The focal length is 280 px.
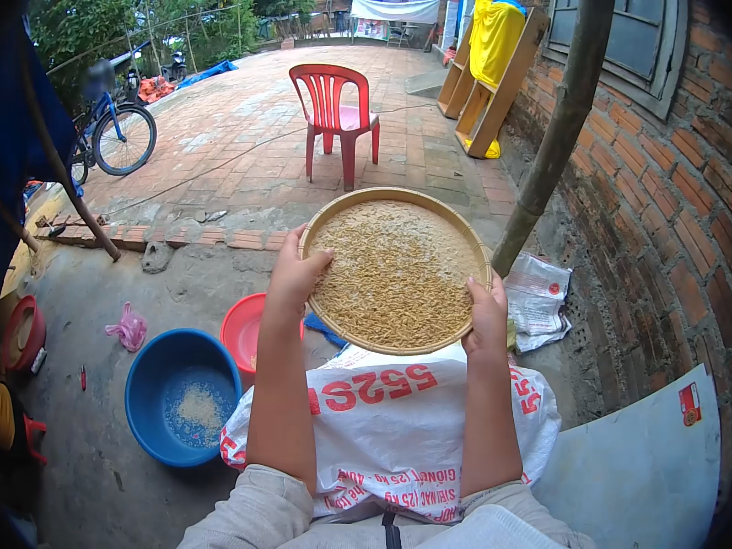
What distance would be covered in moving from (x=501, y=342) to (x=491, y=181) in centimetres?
143.1

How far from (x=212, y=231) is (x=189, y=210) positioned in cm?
39.3

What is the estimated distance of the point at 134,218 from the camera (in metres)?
1.201

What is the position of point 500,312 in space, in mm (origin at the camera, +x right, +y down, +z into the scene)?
(166, 48, 319)

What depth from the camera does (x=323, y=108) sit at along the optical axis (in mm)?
1008

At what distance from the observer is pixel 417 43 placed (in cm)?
555.8

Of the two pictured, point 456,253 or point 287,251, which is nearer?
point 287,251

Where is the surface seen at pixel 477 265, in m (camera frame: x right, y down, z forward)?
(0.171, -0.014, 0.409)

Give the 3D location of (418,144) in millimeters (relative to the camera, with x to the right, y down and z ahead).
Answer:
(334, -833, 1649)

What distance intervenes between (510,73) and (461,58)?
3.155 ft

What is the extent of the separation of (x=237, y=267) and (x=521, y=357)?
107.6cm

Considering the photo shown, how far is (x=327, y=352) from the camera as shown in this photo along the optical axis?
862 millimetres

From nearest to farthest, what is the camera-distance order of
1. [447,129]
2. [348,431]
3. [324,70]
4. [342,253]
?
[348,431] < [342,253] < [324,70] < [447,129]

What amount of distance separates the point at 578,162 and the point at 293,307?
1.262 m

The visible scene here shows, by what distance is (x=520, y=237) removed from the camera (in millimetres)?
629

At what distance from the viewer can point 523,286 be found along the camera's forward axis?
933 mm

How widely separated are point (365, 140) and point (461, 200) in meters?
0.786

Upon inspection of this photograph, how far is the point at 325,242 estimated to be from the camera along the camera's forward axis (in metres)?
0.406

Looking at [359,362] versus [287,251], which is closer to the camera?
[287,251]

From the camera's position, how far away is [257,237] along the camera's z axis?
1.039 m

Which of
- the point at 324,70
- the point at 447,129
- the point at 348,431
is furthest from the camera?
the point at 447,129

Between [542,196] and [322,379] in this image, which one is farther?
[542,196]

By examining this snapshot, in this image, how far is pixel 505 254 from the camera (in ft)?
2.288
